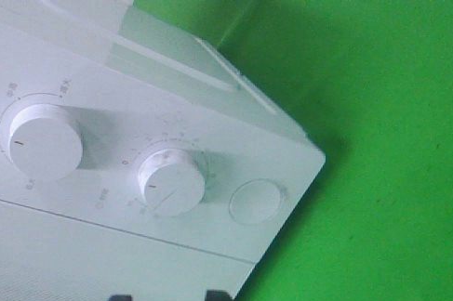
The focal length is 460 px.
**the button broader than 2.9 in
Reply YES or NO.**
NO.

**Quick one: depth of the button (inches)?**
11.5 in.

